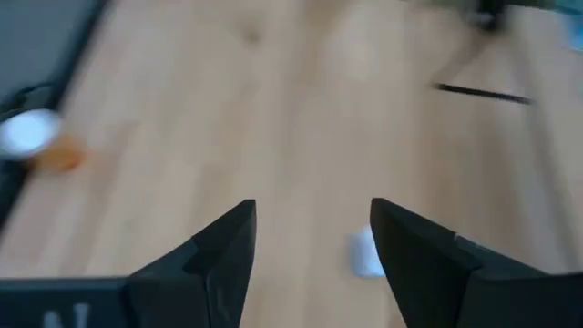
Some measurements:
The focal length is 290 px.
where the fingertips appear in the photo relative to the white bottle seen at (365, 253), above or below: above
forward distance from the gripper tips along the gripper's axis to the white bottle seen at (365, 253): 14.1 cm
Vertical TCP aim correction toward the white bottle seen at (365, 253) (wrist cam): down
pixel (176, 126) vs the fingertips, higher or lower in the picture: higher
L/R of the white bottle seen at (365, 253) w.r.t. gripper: right
